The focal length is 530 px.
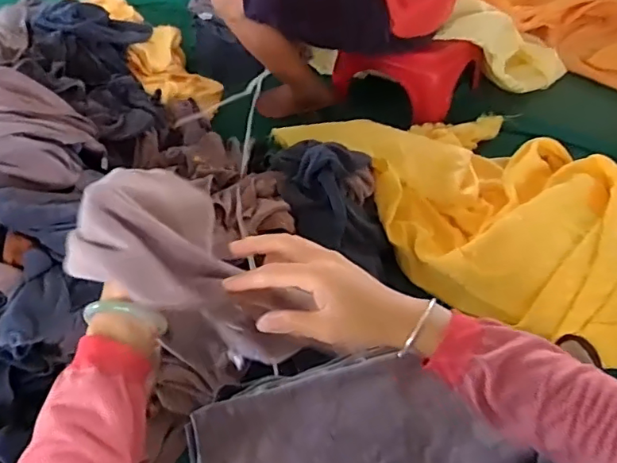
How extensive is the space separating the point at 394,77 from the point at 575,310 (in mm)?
624

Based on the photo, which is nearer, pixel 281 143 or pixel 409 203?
pixel 409 203

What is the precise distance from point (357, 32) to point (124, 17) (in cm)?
70.9

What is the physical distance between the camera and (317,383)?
60.3cm

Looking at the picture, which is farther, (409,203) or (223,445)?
(409,203)

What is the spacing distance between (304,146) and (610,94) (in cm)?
87.9

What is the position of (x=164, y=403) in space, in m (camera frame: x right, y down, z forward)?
(-0.226, 0.268, 0.828)

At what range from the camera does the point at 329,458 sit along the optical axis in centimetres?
56.0

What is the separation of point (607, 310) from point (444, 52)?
604mm

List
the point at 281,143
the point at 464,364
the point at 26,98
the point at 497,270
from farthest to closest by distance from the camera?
1. the point at 281,143
2. the point at 497,270
3. the point at 26,98
4. the point at 464,364

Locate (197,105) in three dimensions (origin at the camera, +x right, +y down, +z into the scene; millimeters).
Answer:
(-257, -291, 1203)

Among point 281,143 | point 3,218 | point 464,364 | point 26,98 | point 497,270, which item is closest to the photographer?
point 464,364

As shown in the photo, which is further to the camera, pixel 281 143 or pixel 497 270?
pixel 281 143

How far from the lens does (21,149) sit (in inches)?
31.82

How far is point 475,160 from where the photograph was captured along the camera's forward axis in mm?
1139

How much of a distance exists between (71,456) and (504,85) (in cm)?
122.6

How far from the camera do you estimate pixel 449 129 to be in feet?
3.901

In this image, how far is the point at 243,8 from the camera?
3.285 feet

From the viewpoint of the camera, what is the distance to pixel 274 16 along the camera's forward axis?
99.6 cm

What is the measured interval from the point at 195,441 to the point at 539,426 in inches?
13.29

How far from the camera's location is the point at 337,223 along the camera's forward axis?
95.7 cm

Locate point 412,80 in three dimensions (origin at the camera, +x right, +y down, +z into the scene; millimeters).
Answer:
(233, -342, 1213)

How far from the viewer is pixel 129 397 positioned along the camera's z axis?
39.0 centimetres
